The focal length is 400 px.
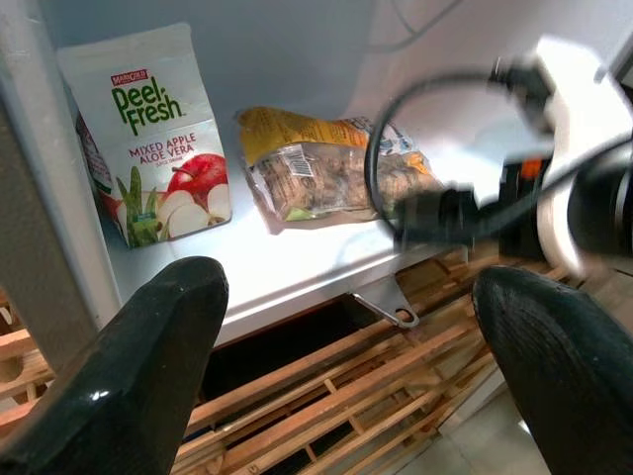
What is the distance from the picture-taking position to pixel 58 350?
0.558ft

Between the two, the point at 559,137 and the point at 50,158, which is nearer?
the point at 50,158

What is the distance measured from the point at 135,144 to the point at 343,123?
18.6 centimetres

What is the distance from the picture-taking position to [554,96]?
0.184m

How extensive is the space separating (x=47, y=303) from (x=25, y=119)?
7.5cm

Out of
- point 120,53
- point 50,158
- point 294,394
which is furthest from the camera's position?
point 294,394

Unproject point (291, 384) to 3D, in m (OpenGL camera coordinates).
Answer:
(-0.017, -0.092, -0.250)

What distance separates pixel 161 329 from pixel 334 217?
23.3 centimetres

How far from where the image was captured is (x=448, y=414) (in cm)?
83.8

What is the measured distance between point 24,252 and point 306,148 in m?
0.202

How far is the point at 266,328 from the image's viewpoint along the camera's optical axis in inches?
11.01

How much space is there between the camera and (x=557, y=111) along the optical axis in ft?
0.600

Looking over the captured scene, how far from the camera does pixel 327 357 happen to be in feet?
0.801

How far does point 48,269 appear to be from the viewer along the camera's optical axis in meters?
0.141

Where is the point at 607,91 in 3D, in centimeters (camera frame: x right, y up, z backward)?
(13.3, 6.8, -18.1)

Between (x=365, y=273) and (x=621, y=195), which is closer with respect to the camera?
(x=621, y=195)

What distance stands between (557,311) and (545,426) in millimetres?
23

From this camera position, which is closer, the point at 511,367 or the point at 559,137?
the point at 511,367

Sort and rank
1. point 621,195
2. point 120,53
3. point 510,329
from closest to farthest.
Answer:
1. point 510,329
2. point 621,195
3. point 120,53

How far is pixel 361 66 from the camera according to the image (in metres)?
0.417

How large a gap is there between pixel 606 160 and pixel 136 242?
0.800 feet

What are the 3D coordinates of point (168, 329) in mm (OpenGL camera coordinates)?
(-26, -15, -67)

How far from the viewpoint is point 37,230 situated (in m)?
0.129
